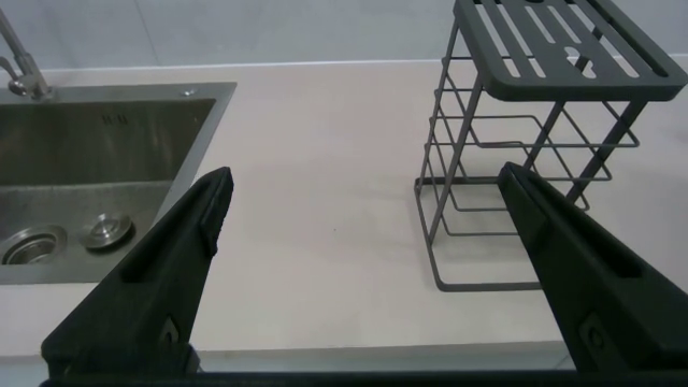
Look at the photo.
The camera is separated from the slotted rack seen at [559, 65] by 19.6 centimetres.
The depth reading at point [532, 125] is 50.6 centimetres.
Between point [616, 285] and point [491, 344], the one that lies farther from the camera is point [491, 344].
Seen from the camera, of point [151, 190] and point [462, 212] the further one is point [151, 190].
